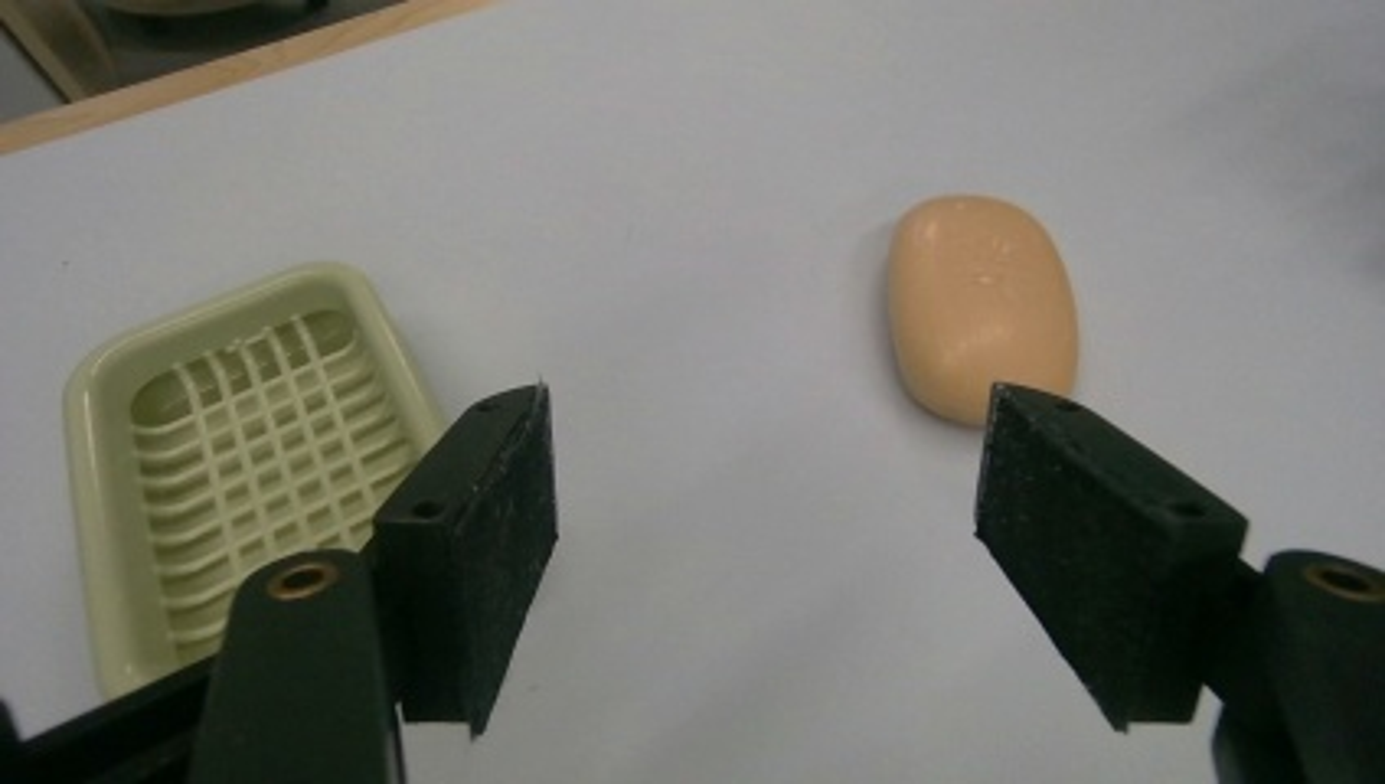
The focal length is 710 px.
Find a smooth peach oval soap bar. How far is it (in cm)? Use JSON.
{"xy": [984, 311], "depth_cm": 21.2}
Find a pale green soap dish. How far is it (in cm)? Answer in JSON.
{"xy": [256, 419], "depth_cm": 20.3}
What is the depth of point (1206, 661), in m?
0.07
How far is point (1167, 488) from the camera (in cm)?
7.3
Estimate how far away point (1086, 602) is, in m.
0.08
